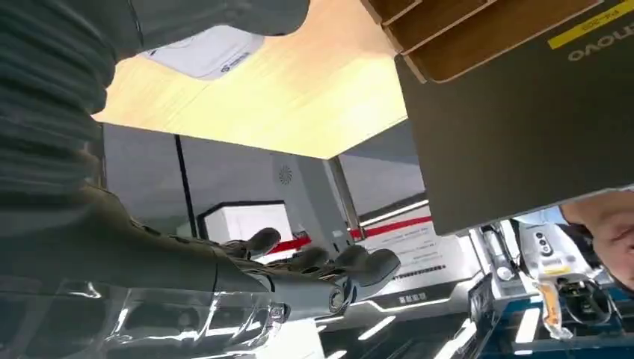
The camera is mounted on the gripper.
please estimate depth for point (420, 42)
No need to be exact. About 200 millimeters
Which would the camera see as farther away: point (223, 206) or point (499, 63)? Point (223, 206)
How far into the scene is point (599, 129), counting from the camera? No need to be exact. About 244 millimeters
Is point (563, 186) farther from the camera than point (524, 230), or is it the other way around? Point (524, 230)
